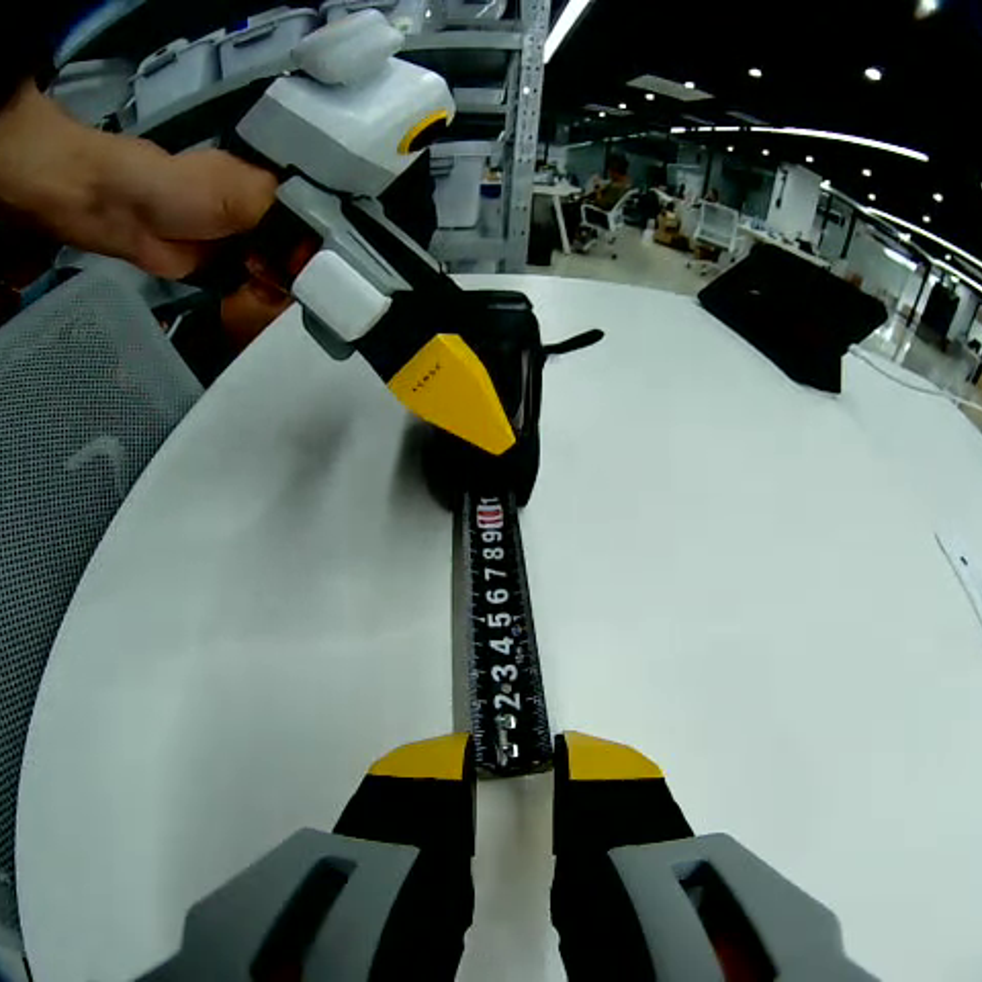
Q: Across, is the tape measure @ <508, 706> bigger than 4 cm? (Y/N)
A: N
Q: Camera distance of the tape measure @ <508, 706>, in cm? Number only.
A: 11.6
